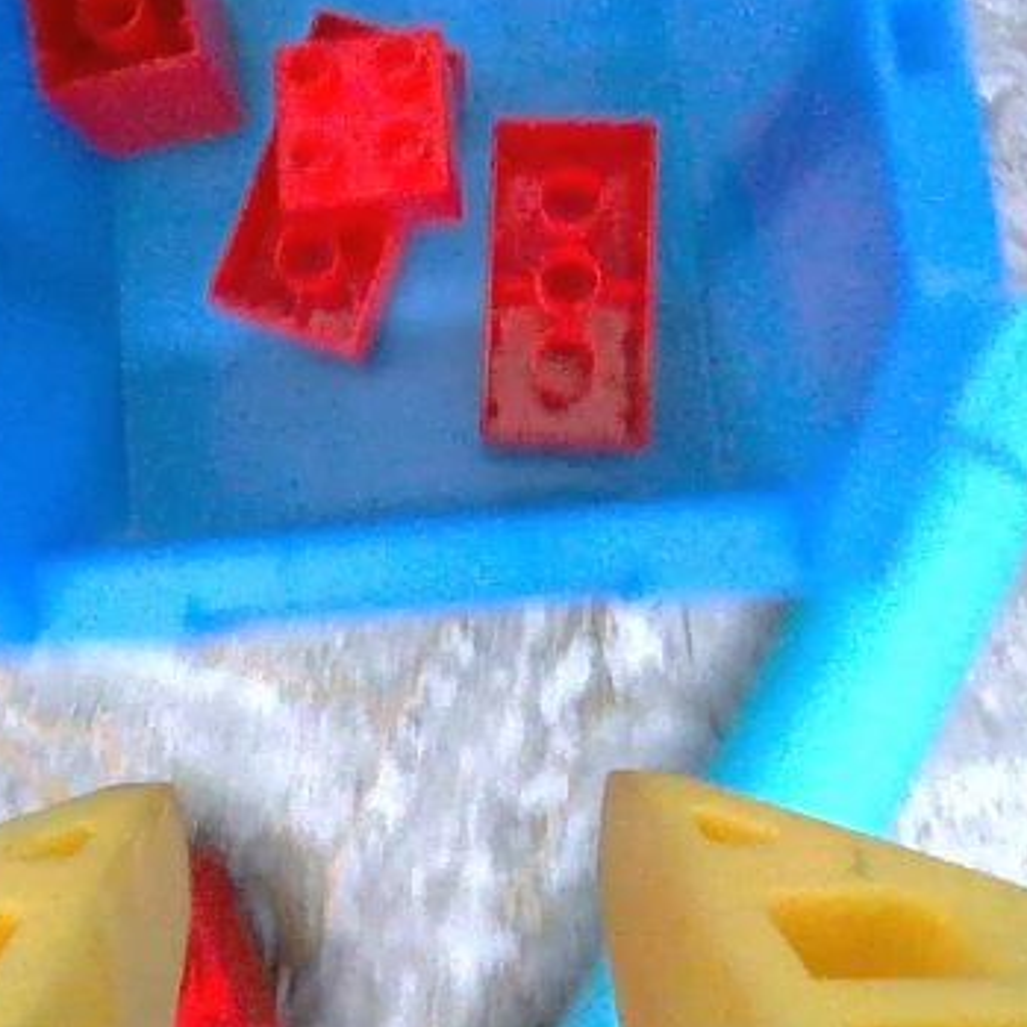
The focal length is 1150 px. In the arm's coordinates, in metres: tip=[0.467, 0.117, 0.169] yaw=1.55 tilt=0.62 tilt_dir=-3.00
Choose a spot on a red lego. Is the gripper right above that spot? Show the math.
Red lego: pixel (219, 999)
Where the gripper would land: (471, 686)
Error right in the picture ≈ -0.047 m
Error up in the picture ≈ -0.055 m
Picture right, in the arm's axes = (cos(yaw), sin(yaw)) = (cos(1.55), sin(1.55)) = (0.021, 1.000)
Picture up, in the arm's axes = (-sin(yaw), cos(yaw)) = (-1.000, 0.021)
Move = error right × picture right + error up × picture up = -0.047 × (0.021, 1.000) + (-0.055) × (-1.000, 0.021) = (0.054, -0.048) m
Target = tip + move = (0.467, 0.117) + (0.054, -0.048) = (0.521, 0.069) m
Distance to move = √(0.054² + (-0.048)²) = 0.072 m
Lined up (within 0.02 m)? 0.072 ≥ 0.02, so no
